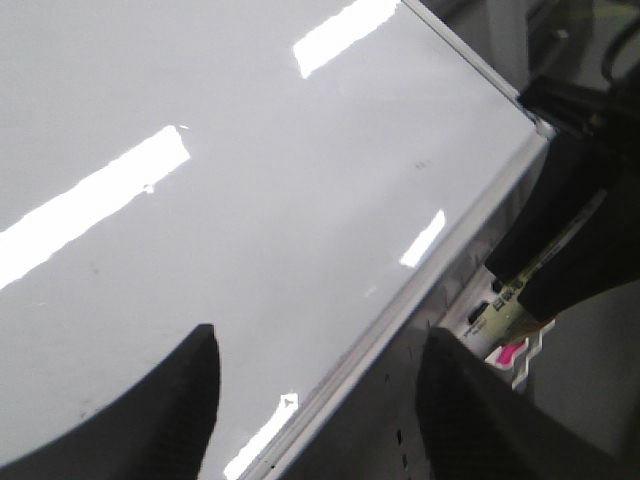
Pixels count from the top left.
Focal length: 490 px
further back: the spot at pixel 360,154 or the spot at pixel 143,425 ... spot at pixel 360,154
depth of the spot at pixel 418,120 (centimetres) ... 48
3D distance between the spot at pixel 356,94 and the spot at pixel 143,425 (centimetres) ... 43
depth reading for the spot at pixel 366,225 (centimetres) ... 40
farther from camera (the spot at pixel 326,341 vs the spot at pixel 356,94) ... spot at pixel 356,94
